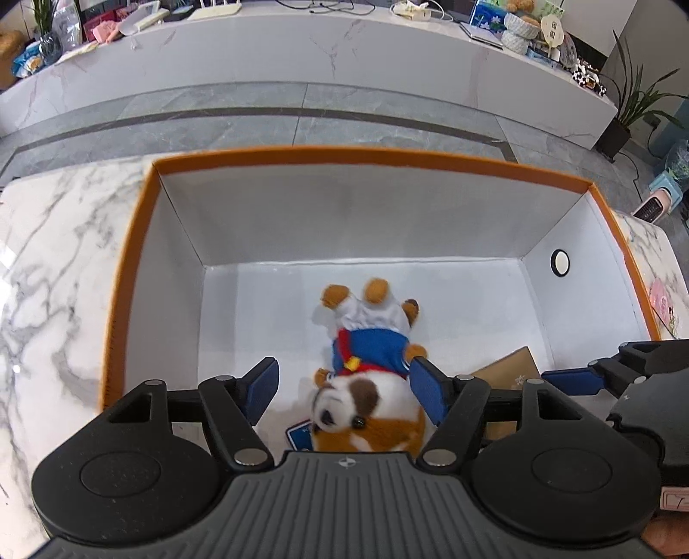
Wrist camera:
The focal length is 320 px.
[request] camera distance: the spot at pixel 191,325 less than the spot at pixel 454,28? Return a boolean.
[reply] True
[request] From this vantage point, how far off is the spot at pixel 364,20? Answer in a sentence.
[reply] Seen from the camera, the spot at pixel 364,20 lies at a depth of 30.3 inches.
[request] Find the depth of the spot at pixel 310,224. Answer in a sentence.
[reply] Judging by eye, the spot at pixel 310,224 is 7.6 inches from the camera.
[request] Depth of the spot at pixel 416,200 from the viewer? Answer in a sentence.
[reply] The camera sees the spot at pixel 416,200 at a depth of 7.1 inches.
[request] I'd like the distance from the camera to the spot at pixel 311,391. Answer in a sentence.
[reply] The z-distance from the camera to the spot at pixel 311,391 is 7.8 inches.
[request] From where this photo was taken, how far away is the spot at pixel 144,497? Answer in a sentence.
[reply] Along the camera's viewing axis, the spot at pixel 144,497 is 1.6 inches out.
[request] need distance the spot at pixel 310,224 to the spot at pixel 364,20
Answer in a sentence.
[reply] A straight line from the spot at pixel 310,224 to the spot at pixel 364,20 would be 39.7 inches long.
